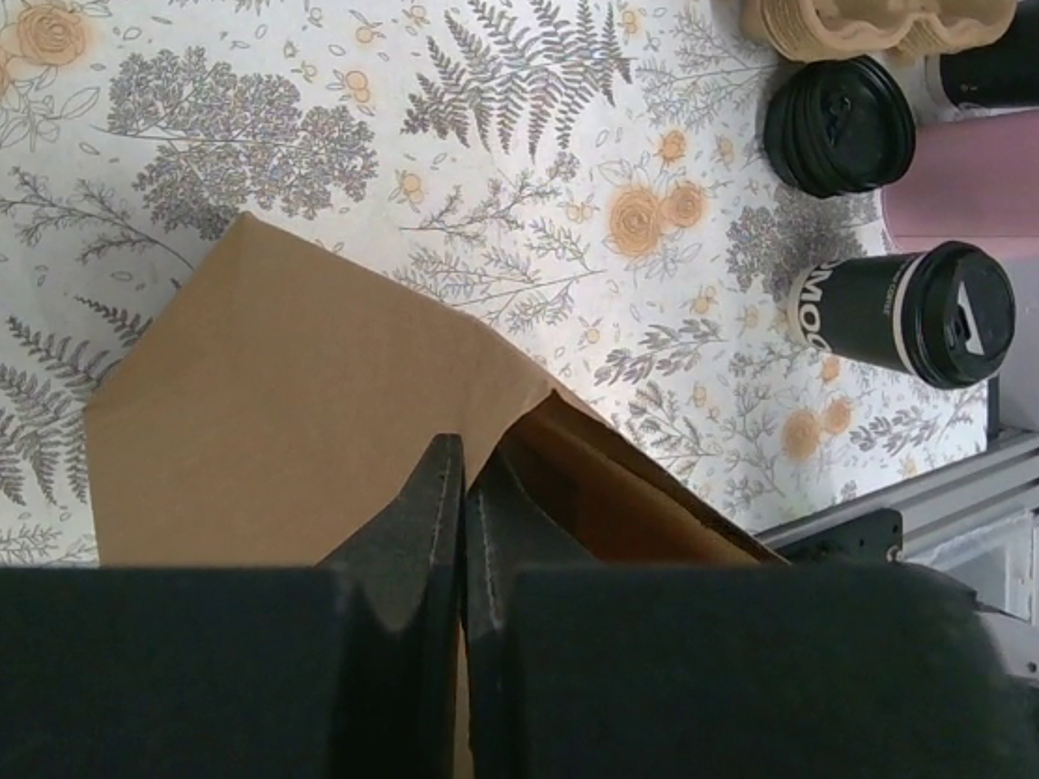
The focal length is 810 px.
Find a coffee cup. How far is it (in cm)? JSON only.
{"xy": [909, 312], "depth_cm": 47.9}
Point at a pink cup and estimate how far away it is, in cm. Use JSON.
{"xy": [1008, 189], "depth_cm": 53.3}
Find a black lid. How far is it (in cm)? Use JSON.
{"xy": [963, 301], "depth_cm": 48.1}
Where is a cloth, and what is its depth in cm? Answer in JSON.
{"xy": [43, 70], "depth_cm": 35.4}
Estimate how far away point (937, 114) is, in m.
0.624
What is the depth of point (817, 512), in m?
0.615
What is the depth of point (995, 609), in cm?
71.4
